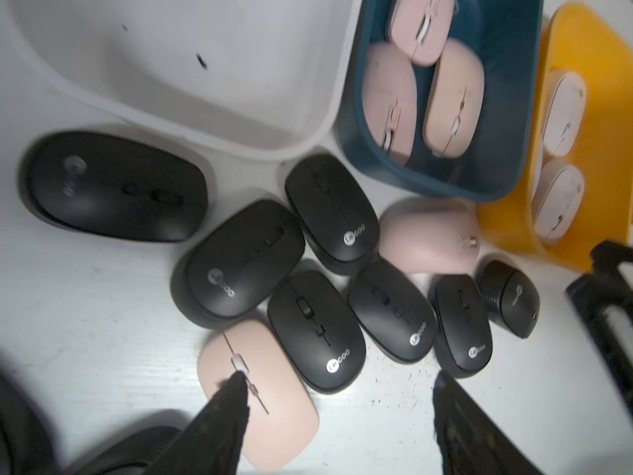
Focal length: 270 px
Tell me the distance from the camera to the black mouse @ (101, 183). A rough figure will do. Say it as you would aloud.
=> fifteen centimetres
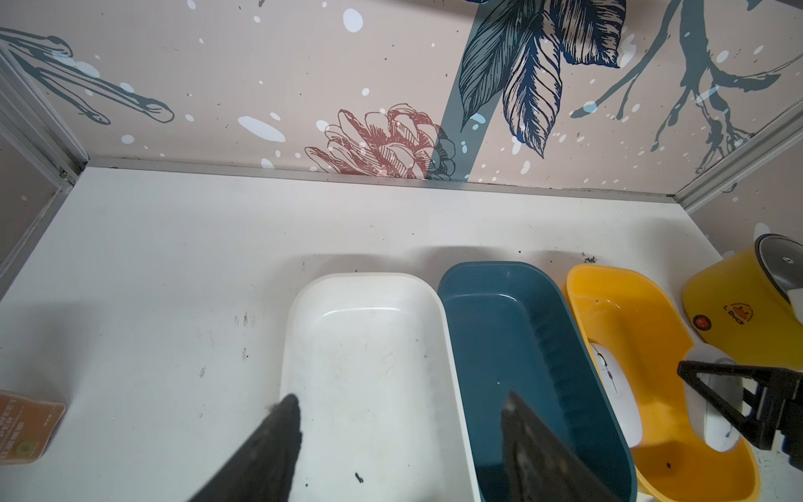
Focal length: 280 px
Tell me the distance from the camera to the white oblong plastic box @ (369, 373). A rough figure will do. Say it as you would aloud.
=> thirty-two centimetres
